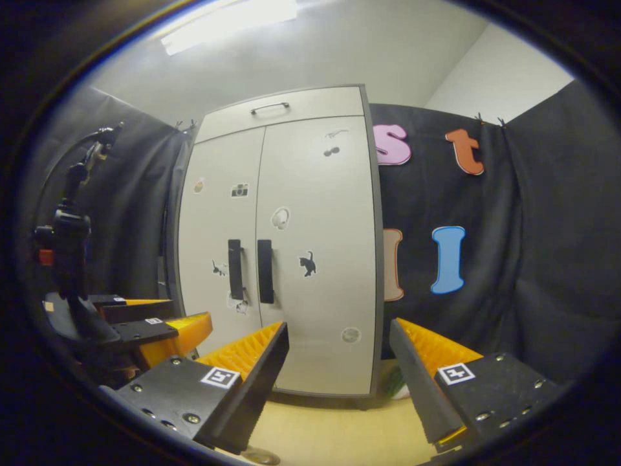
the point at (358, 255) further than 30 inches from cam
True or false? False.
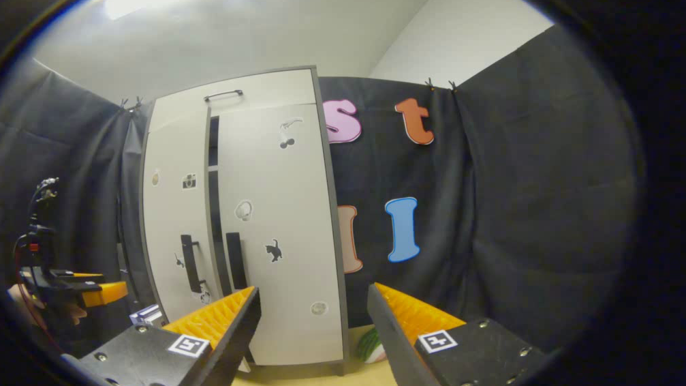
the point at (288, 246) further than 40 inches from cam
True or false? False.
